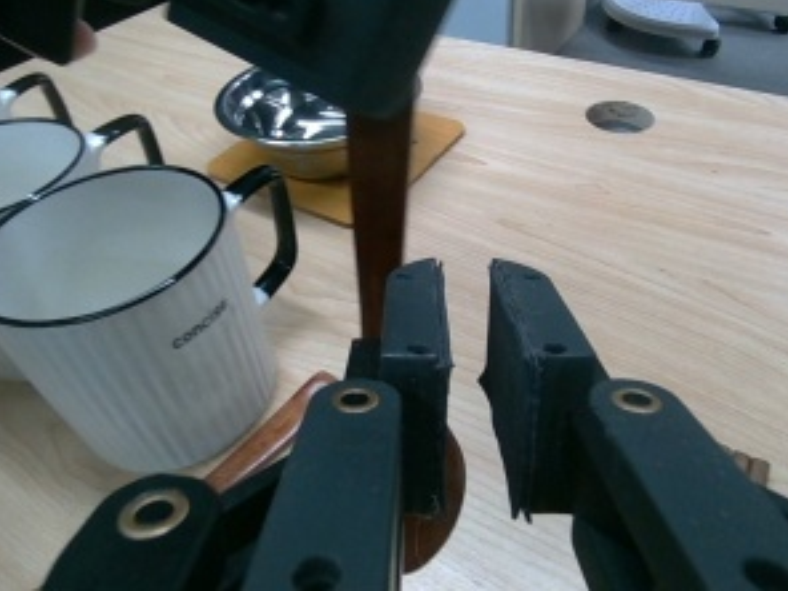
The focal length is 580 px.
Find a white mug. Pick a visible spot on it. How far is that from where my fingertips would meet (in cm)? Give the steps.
Where the fingertips would meet: at (458, 315), depth ≈ 11.2 cm
White mug: at (102, 280), depth ≈ 24.6 cm
Ahead = object depth - fingertip depth = 24.6 - 11.2 = 13.4 cm
Right of the fingertips ≈ -14.1 cm
Down from the fingertips ≈ -0.5 cm
Straight-line distance = √(ahead² + right² + down²) = √(13.4² + (-14.1)² + (-0.5)²) = 19.5 cm
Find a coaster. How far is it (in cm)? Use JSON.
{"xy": [318, 198], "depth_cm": 36.8}
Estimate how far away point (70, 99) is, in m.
0.502
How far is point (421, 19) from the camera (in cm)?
9.0
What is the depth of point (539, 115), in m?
0.439
